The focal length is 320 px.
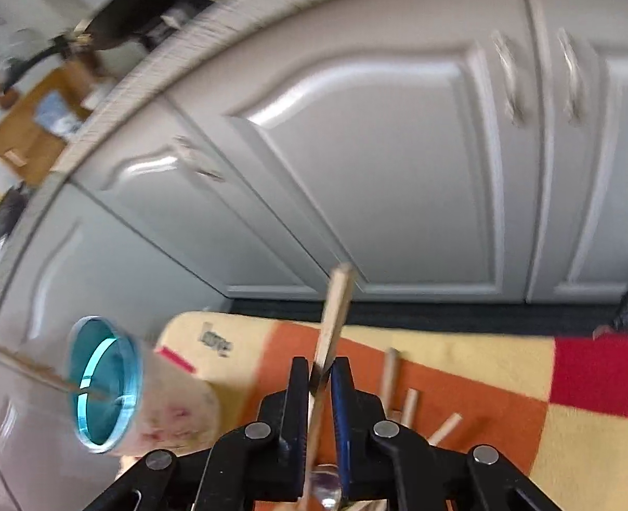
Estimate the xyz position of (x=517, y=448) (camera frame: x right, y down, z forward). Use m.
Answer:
(0.143, 0.129, 0.159)

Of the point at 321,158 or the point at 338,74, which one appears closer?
the point at 338,74

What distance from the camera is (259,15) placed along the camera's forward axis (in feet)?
0.786

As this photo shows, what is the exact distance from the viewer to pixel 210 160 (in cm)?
47.8

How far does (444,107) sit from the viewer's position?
1.012 ft

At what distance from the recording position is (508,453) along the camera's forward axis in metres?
0.161

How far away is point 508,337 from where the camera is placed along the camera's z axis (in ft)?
0.684

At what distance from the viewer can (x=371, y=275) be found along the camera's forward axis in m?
0.688

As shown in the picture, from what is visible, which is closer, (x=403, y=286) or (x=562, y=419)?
(x=562, y=419)

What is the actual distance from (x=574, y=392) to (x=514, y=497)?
0.603ft

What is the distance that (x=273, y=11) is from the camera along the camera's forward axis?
23.5cm

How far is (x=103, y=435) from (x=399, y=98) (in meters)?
0.460

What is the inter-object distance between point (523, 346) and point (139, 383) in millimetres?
297

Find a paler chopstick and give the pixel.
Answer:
(336, 318)

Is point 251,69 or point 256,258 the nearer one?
point 251,69

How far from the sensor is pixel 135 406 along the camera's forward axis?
0.199 meters

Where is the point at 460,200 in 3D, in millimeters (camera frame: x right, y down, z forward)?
(210, -83, 425)

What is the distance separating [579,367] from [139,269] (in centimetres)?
91.2

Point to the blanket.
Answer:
(611, 417)
